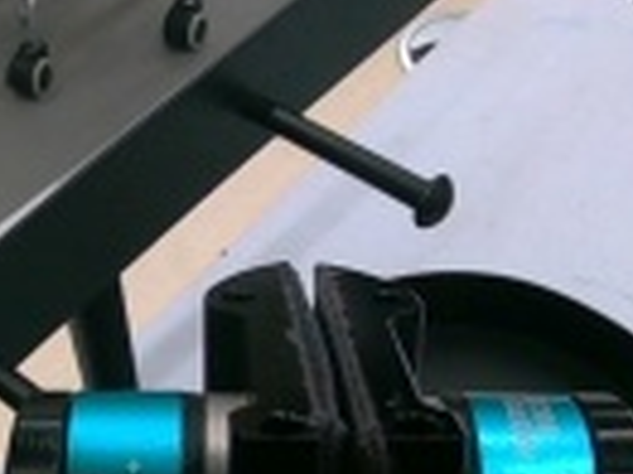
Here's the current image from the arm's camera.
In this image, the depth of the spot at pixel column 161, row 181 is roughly 17.4 cm.
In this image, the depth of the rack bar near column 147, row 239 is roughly 17.7 cm.
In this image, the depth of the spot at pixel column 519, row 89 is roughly 45.3 cm.
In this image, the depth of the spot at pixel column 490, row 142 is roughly 43.3 cm.
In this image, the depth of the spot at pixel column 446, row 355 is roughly 36.4 cm.
